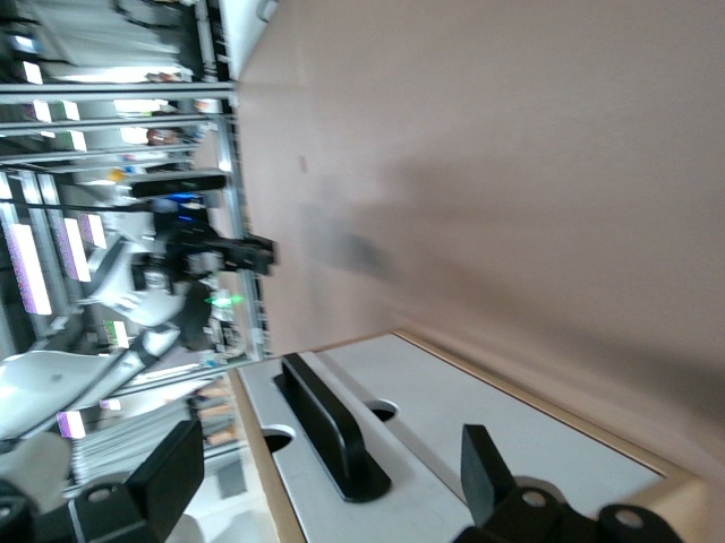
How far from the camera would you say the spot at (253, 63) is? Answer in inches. 38.8 in.
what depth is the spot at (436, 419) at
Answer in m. 0.307 m.
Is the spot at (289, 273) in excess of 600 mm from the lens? Yes.
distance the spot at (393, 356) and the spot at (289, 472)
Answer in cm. 19.2 cm.
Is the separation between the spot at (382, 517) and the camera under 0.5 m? Yes.
